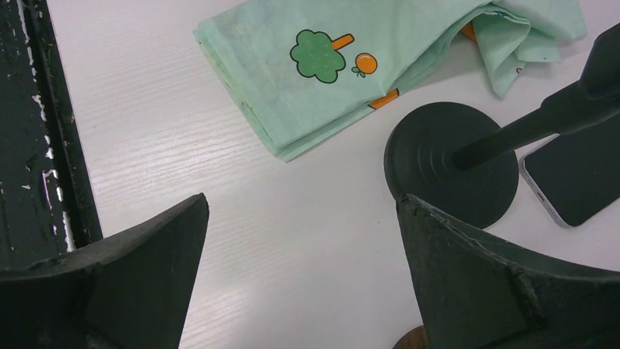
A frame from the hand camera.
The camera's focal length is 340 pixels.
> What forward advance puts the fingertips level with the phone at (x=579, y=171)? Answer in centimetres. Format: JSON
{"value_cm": 9.6}
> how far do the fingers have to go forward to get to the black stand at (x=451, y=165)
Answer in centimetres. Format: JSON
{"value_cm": 8.7}
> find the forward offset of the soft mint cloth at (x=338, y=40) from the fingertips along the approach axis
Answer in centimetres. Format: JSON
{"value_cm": 19.3}
